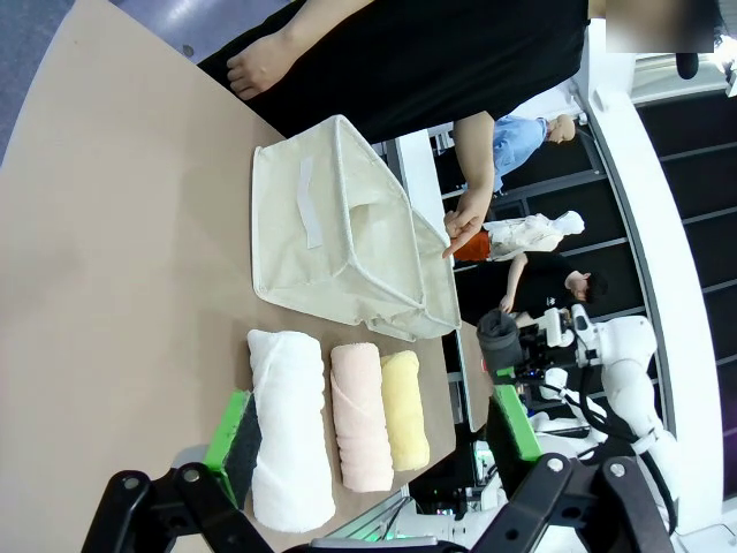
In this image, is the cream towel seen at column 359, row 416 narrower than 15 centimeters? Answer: yes
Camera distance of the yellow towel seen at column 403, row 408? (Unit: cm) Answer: 69.5 centimeters
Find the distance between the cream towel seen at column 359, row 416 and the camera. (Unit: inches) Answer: 21.7 inches
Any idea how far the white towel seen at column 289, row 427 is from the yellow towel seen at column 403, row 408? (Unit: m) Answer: 0.345 meters
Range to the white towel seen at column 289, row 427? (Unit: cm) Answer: 38.8 centimeters
